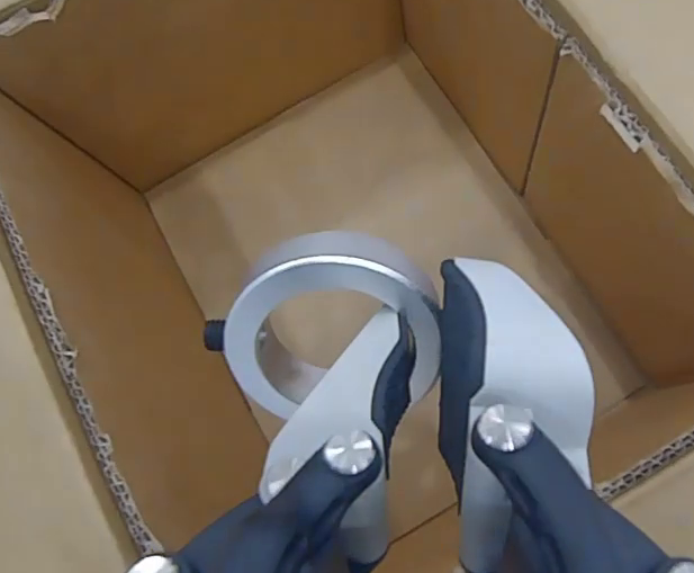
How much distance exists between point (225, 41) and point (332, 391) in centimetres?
27.8

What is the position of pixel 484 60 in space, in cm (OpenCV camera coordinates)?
(7.1, -12.0, 27.9)

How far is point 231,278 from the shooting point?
0.37 meters

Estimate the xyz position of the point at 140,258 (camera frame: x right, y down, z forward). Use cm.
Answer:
(-12.1, -1.6, 33.8)

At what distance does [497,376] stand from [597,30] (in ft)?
0.54

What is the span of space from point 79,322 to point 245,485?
0.11 metres

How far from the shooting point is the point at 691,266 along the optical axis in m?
0.19

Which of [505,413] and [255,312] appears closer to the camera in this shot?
[505,413]

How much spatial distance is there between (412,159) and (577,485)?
1.035 ft

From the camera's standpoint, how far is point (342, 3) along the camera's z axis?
0.33 m

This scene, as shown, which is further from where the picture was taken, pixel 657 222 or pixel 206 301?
pixel 206 301

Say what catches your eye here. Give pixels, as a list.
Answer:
- ring [325,257]

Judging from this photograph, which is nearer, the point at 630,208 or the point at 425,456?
the point at 630,208

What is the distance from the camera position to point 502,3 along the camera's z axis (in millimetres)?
227

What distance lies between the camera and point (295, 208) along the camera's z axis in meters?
0.38

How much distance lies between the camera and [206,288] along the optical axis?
375 mm

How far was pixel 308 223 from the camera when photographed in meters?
0.37

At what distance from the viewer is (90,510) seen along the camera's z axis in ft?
0.63
